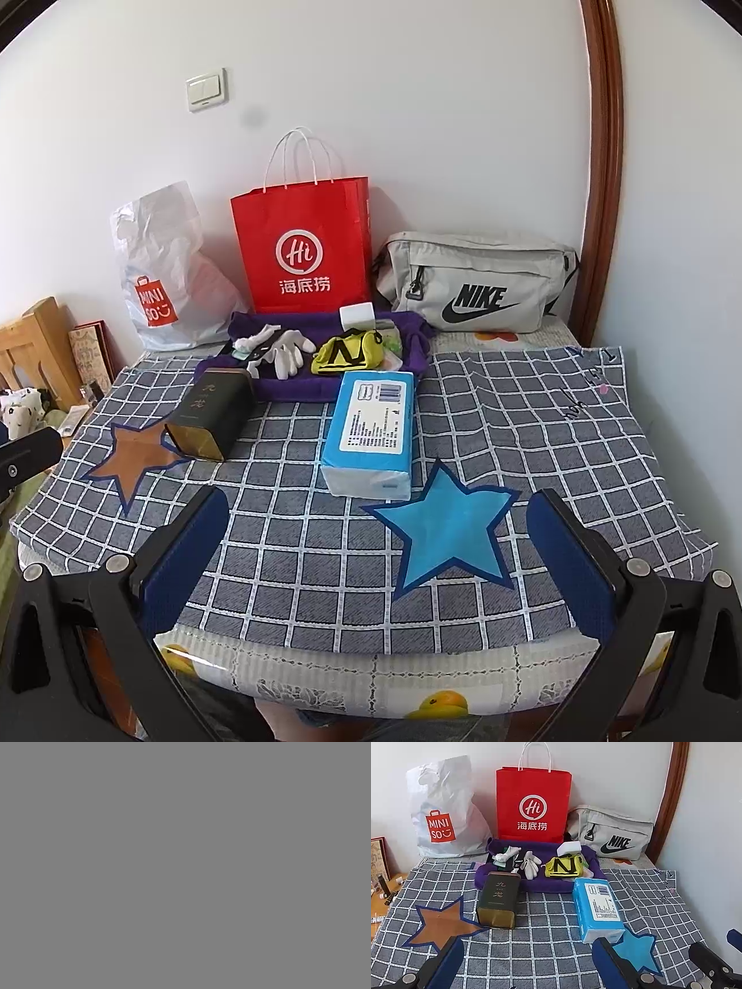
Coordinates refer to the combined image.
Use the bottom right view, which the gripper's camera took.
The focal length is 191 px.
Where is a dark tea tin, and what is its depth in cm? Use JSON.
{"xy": [499, 899], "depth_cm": 38.3}
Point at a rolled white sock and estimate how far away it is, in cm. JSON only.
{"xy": [505, 854], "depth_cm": 54.4}
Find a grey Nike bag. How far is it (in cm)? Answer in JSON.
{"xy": [615, 834], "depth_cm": 59.9}
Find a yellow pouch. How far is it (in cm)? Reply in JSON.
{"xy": [562, 867], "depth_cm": 54.1}
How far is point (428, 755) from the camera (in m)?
0.489
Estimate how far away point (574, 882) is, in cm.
47.9
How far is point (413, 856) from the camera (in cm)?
75.9
